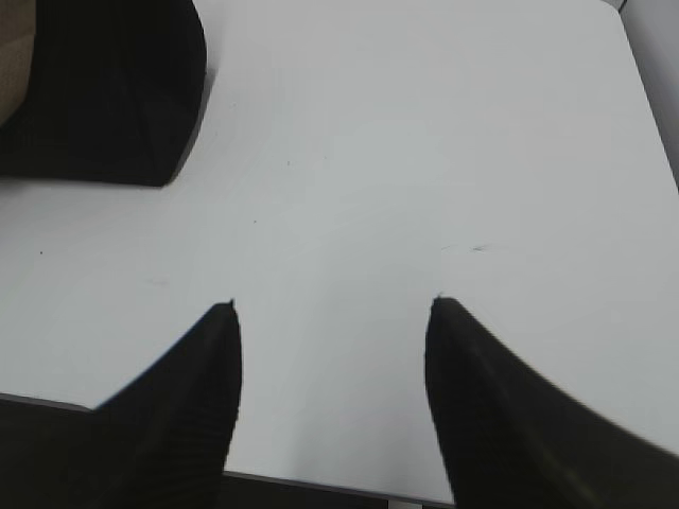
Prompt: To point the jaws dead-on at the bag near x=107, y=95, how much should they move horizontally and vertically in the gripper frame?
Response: Approximately 15 cm left and 1 cm up.

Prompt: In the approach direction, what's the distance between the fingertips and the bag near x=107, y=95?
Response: I'd say 26 cm.

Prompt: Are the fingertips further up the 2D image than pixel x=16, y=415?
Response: Yes.

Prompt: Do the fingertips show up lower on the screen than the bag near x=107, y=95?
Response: Yes.

